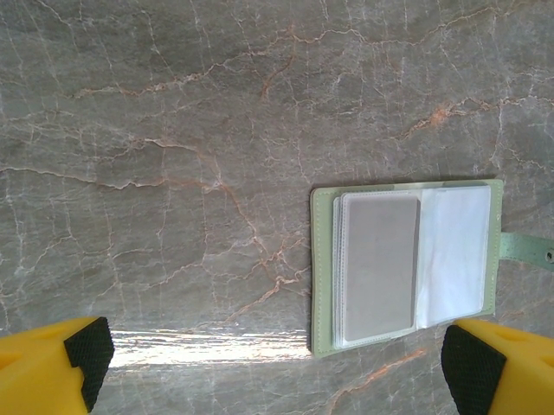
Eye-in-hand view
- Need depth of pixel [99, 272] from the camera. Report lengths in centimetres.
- It's 16.0cm away.
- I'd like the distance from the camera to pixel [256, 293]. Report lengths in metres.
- About 0.192m from the camera.
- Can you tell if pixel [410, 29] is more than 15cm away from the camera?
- yep
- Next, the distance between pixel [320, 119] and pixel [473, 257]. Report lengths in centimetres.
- approx 16.2cm
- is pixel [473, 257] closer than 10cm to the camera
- nope
